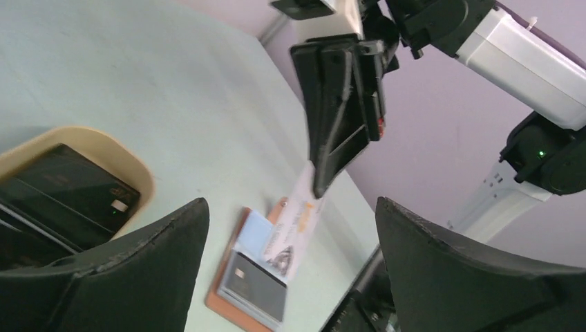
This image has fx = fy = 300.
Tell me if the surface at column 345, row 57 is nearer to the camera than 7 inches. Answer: No
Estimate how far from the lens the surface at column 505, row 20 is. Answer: 10.8 inches
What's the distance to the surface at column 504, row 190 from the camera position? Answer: 15.7 inches
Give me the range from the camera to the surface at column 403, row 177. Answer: 32.9 inches
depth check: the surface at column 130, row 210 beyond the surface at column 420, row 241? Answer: Yes
